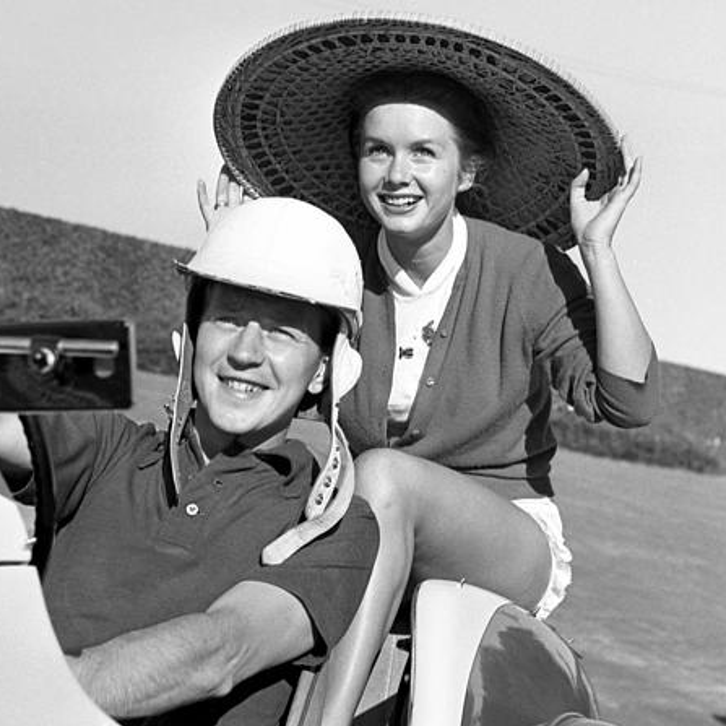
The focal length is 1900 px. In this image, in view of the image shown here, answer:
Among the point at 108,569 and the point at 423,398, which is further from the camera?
the point at 423,398

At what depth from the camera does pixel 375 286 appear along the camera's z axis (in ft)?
12.5

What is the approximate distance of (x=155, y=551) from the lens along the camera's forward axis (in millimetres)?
2485

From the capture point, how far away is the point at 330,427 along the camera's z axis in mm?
2775

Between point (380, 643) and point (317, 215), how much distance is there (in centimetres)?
64

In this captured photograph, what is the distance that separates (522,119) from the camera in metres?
3.75

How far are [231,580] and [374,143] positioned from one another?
1533 mm

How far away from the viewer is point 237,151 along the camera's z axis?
408 cm

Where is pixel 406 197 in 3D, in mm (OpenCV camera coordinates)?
(86, -325, 3727)

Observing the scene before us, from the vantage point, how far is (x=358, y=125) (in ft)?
12.8

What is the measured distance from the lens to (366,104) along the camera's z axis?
3.84 meters

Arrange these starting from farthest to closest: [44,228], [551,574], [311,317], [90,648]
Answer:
[44,228]
[551,574]
[311,317]
[90,648]

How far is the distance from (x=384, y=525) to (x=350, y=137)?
1.30 m

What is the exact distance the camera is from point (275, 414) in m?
2.80

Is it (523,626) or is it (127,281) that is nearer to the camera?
(523,626)

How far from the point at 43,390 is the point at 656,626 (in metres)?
11.3

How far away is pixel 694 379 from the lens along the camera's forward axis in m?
26.5

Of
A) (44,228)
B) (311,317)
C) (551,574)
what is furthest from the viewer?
(44,228)

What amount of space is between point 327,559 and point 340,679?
199 mm

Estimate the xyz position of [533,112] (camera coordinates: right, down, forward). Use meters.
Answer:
(0.33, -0.49, 3.72)

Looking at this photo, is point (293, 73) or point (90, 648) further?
point (293, 73)

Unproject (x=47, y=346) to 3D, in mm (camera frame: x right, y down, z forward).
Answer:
(-299, -15, 1794)

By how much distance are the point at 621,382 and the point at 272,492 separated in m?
1.13
